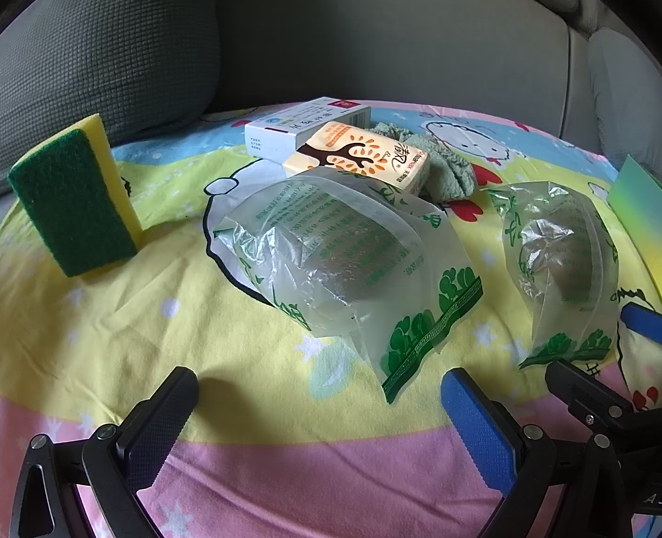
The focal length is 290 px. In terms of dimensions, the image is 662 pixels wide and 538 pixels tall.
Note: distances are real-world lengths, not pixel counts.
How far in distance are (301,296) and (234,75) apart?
429 millimetres

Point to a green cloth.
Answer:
[445,164]

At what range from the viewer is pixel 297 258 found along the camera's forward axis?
79 millimetres

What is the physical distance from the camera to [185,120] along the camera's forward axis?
28.3 centimetres

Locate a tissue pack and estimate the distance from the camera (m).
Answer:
(361, 154), 0.151 m

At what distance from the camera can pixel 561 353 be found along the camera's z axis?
9.3cm

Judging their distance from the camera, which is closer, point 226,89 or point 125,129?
point 125,129

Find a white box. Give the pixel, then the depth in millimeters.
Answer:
(305, 124), 190 millimeters

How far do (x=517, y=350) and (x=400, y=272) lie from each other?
8.1 centimetres

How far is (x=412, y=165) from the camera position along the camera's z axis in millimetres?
142

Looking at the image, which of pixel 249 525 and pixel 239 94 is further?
pixel 239 94

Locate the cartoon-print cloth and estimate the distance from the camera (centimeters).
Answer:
(277, 435), 8.5 centimeters

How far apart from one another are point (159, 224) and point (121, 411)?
0.387ft

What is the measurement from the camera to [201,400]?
0.092 m

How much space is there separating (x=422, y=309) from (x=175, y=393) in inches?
3.28

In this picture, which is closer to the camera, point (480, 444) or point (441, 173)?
point (480, 444)

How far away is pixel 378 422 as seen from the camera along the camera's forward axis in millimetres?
90

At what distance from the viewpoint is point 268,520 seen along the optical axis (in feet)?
0.210

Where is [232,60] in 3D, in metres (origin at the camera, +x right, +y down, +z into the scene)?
(-0.143, -0.319, 0.335)

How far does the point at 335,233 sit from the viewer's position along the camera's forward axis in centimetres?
8.0

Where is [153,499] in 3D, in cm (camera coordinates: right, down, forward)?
(-6.2, 7.9, 6.2)
